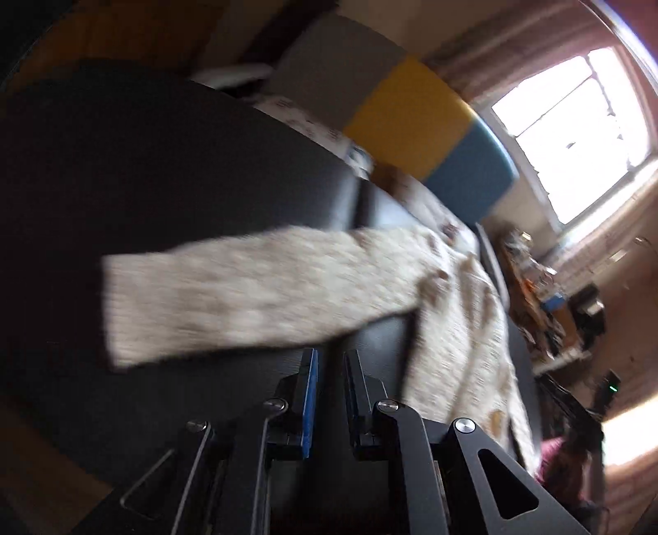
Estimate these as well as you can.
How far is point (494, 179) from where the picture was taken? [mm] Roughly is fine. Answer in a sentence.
It's roughly 875 millimeters from the lens.
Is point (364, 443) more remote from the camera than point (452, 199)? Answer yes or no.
no
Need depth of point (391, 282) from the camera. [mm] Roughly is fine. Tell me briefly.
308 millimeters.
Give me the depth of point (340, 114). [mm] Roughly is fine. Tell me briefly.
Roughly 775 millimeters from the viewpoint.
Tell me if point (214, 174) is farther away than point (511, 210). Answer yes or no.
no
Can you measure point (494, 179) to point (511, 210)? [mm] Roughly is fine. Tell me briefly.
Roughly 491 millimeters.
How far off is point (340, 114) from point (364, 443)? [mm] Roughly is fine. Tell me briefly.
~989 millimeters
